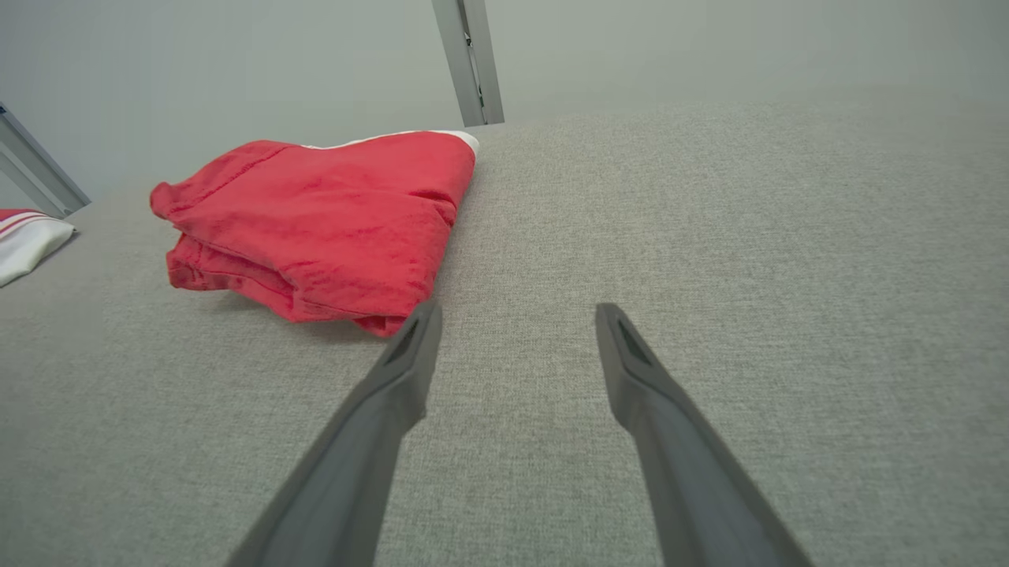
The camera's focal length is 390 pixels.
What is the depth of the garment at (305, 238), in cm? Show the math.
Real size ≈ 15.0 cm
Edge pixels: (174, 247), (449, 230)
Size in pixels = √((449 - 174)² + (247 - 230)²) = 276 px
Distance = focal length × real size / size in pixels = 390 × 15.0 / 276 = 21.2 cm
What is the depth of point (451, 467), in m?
0.147
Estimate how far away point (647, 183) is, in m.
0.250
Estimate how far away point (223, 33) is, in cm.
63.0
